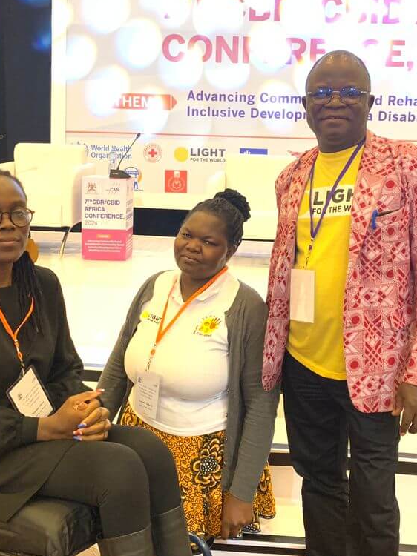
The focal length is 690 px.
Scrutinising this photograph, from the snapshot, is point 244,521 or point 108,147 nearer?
point 244,521

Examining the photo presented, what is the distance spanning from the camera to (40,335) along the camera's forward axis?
5.33 ft

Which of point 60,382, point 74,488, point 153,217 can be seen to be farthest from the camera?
point 153,217

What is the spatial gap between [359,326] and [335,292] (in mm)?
108

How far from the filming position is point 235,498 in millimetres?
1750

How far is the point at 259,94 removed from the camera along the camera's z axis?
20.4ft

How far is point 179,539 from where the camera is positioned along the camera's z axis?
4.94ft

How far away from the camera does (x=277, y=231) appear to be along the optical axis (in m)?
1.77

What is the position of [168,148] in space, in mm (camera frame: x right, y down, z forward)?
(-371, -1192, 6347)

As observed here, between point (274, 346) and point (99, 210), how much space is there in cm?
362

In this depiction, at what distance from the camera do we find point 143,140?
6.34m

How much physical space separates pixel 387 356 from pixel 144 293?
26.9 inches

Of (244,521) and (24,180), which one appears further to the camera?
(24,180)

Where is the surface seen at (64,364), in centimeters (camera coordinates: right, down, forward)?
(-35, 21, 172)

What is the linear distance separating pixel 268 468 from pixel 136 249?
3.96m

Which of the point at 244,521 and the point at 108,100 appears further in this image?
the point at 108,100

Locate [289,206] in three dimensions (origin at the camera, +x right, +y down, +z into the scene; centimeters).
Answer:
(20, -18, 172)

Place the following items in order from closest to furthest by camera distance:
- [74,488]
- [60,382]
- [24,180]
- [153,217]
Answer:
[74,488] → [60,382] → [24,180] → [153,217]

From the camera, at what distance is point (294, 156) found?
6070 millimetres

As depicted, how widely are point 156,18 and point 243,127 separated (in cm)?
124

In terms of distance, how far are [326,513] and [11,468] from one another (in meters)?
0.88

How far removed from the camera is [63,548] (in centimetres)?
135

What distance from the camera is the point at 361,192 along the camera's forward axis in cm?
155
